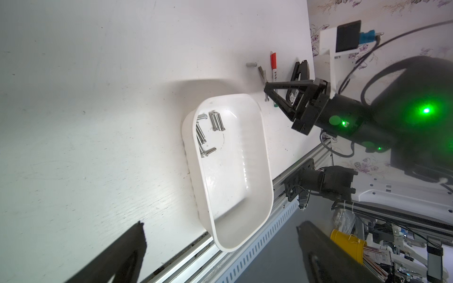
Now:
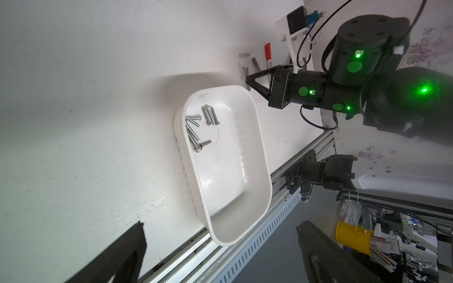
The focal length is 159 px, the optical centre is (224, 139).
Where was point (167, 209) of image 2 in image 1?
[171, 213]
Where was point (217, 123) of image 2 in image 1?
[223, 129]
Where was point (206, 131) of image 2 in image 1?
[212, 136]
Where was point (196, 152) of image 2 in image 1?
[201, 157]
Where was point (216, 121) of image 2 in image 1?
[222, 127]
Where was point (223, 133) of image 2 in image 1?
[228, 139]
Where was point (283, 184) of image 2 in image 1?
[282, 192]
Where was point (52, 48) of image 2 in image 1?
[69, 49]
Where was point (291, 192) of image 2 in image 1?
[289, 200]
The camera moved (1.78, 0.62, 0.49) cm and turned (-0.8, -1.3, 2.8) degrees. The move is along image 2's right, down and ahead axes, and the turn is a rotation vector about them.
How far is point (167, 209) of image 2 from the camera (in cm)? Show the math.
In image 1: (171, 213)
Lens distortion: small, but non-square pixels can throw off triangulation
Depth: about 26.2 cm
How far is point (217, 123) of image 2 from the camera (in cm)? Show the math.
In image 1: (223, 129)
Lens distortion: small
Without the rotation = (223, 129) rotated by (0.8, 1.3, -2.8) degrees = (226, 127)
Disparity in x = 226 - 217 = 9 px, too small to triangulate
Depth: about 32.3 cm
